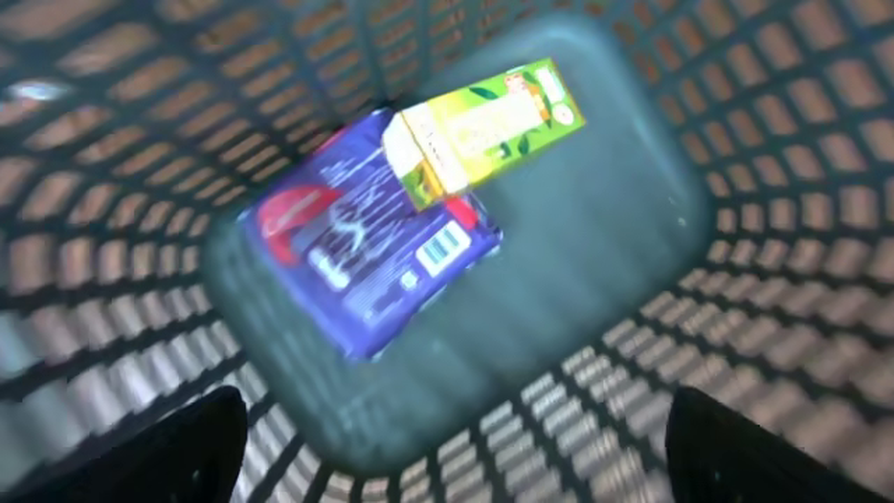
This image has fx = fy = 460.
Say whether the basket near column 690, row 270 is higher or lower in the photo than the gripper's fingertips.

In the photo, the basket near column 690, row 270 appears higher than the gripper's fingertips.

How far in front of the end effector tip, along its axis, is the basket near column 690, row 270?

Approx. 22.8 centimetres.

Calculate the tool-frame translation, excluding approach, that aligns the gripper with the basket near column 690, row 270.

Move 18.1 centimetres right and 8.8 centimetres down.

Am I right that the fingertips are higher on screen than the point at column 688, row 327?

No.

